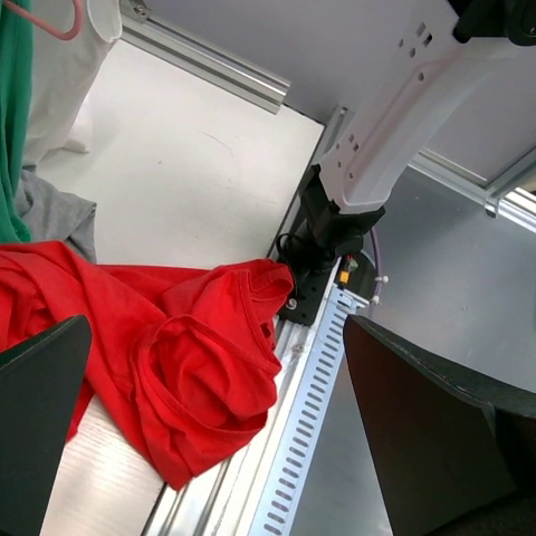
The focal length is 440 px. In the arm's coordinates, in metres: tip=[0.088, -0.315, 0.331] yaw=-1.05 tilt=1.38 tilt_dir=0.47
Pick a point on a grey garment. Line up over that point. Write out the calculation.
Grey garment: pixel (56, 218)
Spot straight below the gripper: (149, 440)
Gap right in the picture ≈ -0.120 m
Gap up in the picture ≈ 0.225 m
Picture right, in the arm's axes = (cos(yaw), sin(yaw)) = (cos(-1.05), sin(-1.05)) = (0.498, -0.867)
Picture up, in the arm's axes = (-sin(yaw), cos(yaw)) = (0.867, 0.498)
Move = gap right · picture right + gap up · picture up = -0.120 · (0.498, -0.867) + 0.225 · (0.867, 0.498) = (0.135, 0.216) m
Goal = tip + move = (0.088, -0.315) + (0.135, 0.216) = (0.223, -0.099) m
Distance to move = √(0.135² + 0.216²) = 0.255 m
Lined up to begin with (within 0.02 m)? 0.255 ≥ 0.02, so no
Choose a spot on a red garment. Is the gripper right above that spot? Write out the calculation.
Red garment: pixel (184, 357)
Spot straight below the gripper: (149, 440)
Gap right in the picture ≈ 0.027 m
Gap up in the picture ≈ 0.073 m
Picture right, in the arm's axes = (cos(yaw), sin(yaw)) = (cos(-1.05), sin(-1.05)) = (0.498, -0.867)
Picture up, in the arm's axes = (-sin(yaw), cos(yaw)) = (0.867, 0.498)
Move = gap right · picture right + gap up · picture up = 0.027 · (0.498, -0.867) + 0.073 · (0.867, 0.498) = (0.077, 0.013) m
Goal = tip + move = (0.088, -0.315) + (0.077, 0.013) = (0.165, -0.302) m
Distance to move = √(0.077² + 0.013²) = 0.078 m
Lined up (within 0.02 m)? 0.078 ≥ 0.02, so no
